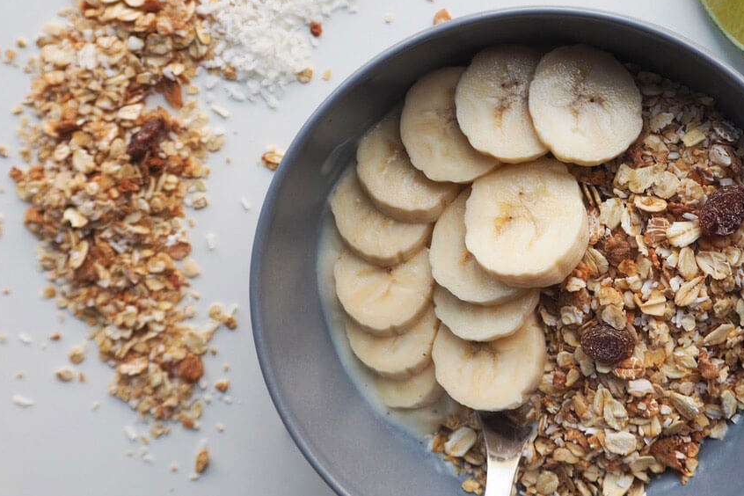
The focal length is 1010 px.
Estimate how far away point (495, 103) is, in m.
0.258
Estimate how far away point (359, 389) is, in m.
0.273
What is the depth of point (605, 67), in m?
0.260
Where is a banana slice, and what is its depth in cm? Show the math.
Location: (528, 222)
Opposite edges: (521, 163), (533, 286)
Size in the image = √((533 − 521)² + (286 − 163)²) = 124 px
Physical size ≈ 3.1 cm
Depth = focal length × physical size / size in the image = 1010 × 3.1 / 124 = 25.2 cm
